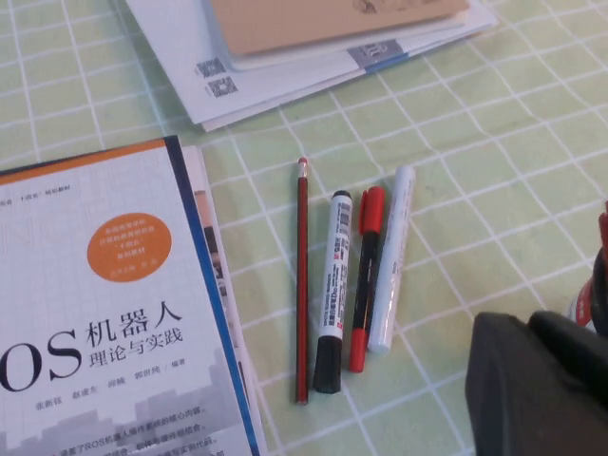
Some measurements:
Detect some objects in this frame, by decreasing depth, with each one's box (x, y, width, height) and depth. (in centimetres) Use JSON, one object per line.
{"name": "white paper booklet", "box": [127, 0, 285, 124], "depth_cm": 50.1}
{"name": "white paper booklet", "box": [182, 146, 86, 310], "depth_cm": 43.3}
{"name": "dark red pencil", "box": [296, 158, 12, 247], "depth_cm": 42.5}
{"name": "red and black marker", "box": [350, 186, 35, 186], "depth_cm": 41.1}
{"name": "white marker", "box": [368, 166, 47, 188], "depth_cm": 38.1}
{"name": "white marker", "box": [313, 191, 39, 203], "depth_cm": 33.6}
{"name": "white paper booklet", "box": [0, 137, 260, 319], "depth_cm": 32.3}

